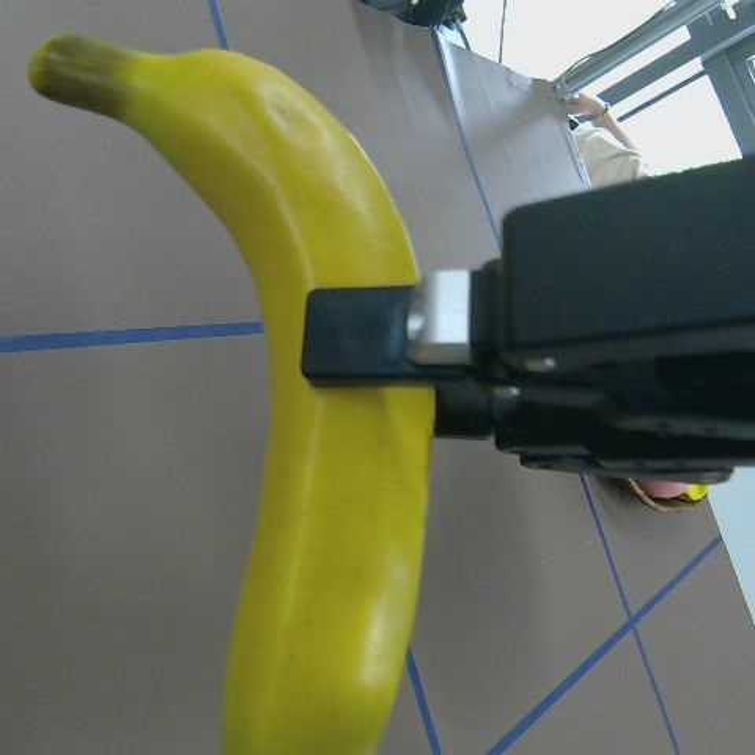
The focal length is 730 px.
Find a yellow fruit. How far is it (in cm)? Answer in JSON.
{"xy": [324, 620], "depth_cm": 14.4}
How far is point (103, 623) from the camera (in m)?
0.429
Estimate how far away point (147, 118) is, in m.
0.187
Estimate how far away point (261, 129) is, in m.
0.175
